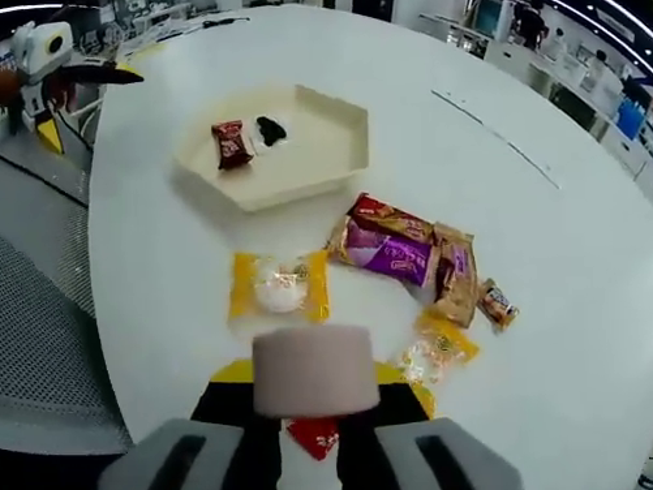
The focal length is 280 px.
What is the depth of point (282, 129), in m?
0.295
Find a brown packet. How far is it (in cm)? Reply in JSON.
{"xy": [455, 300], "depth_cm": 17.9}
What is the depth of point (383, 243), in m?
0.206
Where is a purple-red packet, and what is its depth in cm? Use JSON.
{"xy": [398, 257], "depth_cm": 20.0}
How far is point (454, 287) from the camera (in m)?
0.184
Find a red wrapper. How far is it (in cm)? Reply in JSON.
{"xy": [227, 133], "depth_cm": 28.6}
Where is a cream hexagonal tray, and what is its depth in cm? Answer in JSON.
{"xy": [322, 153], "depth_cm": 28.6}
